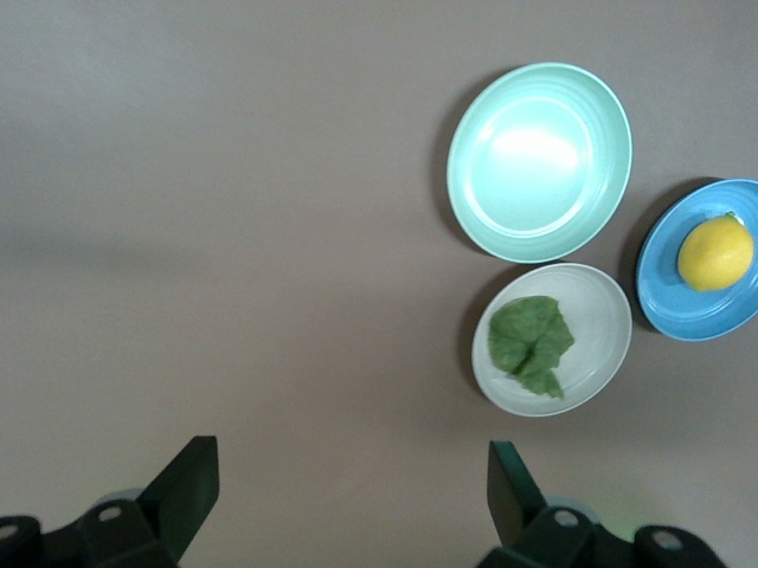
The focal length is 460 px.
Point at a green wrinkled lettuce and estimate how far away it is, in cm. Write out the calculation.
Pixel: (530, 336)
Edge pixels: (522, 384), (539, 295)
Span in the image = √((539 − 522)² + (384 − 295)²) = 91 px
Real span ≈ 11.0 cm
Depth = focal length × real span / span in the image = 460 × 11.0 / 91 = 55.6 cm
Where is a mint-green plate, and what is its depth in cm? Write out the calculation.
Pixel: (540, 156)
Edge pixels: (540, 64), (540, 262)
Span in the image = 262 − 64 = 198 px
Real span ≈ 19.8 cm
Depth = focal length × real span / span in the image = 460 × 19.8 / 198 = 46.0 cm
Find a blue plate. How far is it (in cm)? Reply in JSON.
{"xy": [685, 314], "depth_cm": 56.8}
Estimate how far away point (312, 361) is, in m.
0.519
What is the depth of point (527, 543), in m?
0.094
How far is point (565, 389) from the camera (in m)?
0.576
